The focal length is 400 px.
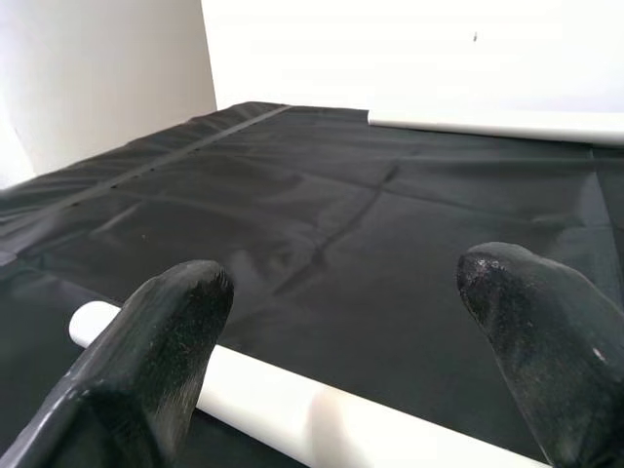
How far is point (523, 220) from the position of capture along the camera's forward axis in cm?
35.0

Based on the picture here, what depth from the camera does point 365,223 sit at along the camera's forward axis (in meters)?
0.367

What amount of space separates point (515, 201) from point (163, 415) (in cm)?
39.4

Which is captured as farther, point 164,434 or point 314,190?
point 314,190

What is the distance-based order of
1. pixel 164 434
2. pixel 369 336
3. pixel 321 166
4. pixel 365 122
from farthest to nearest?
pixel 365 122, pixel 321 166, pixel 369 336, pixel 164 434

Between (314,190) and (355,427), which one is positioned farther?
(314,190)

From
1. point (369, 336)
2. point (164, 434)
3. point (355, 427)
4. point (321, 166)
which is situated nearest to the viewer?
point (164, 434)

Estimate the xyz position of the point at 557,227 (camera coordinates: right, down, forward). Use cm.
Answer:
(20.7, -0.1, 33.4)

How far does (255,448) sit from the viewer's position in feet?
0.571

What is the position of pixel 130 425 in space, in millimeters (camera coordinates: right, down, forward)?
(-28, 30, 61)

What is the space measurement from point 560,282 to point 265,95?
0.828 meters

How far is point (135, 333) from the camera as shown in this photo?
0.065 meters

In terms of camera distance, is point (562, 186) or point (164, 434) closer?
point (164, 434)

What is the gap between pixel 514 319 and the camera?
0.256 feet

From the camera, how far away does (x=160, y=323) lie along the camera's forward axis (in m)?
0.069

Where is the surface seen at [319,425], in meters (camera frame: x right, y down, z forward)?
(0.003, 0.076, 0.152)

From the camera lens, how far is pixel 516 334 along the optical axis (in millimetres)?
78

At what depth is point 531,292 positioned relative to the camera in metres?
0.072

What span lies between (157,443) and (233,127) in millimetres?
711

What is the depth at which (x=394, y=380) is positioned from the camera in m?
0.202

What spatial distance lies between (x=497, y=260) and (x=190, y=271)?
66 mm

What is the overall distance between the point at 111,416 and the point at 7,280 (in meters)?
0.344

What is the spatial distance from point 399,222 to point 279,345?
7.16 inches
